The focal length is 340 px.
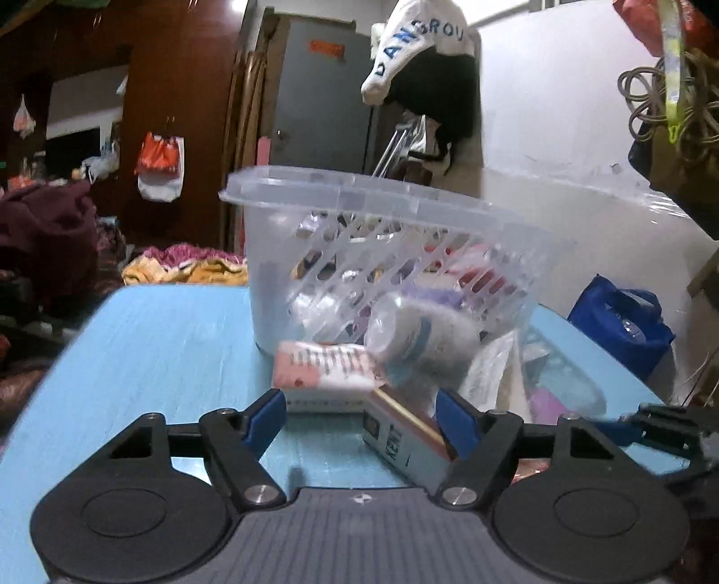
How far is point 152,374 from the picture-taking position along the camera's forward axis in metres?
0.203

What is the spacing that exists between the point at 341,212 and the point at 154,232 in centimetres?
234.5

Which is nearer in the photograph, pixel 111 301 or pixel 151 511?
pixel 151 511

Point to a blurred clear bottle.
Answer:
(418, 341)

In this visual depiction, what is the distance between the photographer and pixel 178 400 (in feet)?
0.615

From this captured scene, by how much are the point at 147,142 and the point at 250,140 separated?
0.810 metres

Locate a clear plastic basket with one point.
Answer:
(359,232)

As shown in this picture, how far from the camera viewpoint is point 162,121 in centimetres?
165.0

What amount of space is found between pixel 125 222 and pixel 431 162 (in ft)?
6.653

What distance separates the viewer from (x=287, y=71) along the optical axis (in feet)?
6.455

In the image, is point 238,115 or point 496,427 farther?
point 238,115

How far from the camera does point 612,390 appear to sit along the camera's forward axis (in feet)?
0.883

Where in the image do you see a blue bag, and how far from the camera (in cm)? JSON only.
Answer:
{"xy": [620, 328], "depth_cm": 54.6}

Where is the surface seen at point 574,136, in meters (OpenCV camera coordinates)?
(0.617, -0.520, 0.706)

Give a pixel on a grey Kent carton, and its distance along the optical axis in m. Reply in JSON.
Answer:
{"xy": [405, 445], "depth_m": 0.156}

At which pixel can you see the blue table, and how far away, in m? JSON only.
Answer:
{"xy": [148, 341], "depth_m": 0.235}

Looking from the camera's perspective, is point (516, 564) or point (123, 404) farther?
point (123, 404)

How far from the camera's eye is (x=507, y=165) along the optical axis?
1.007 meters

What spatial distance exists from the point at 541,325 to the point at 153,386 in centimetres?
42.6

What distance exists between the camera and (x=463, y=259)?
0.224 metres

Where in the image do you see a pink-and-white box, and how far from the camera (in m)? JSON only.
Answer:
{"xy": [322, 367], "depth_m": 0.202}

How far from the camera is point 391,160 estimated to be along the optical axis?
1727 mm

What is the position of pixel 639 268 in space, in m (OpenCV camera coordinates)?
(0.655, -0.117, 0.572)
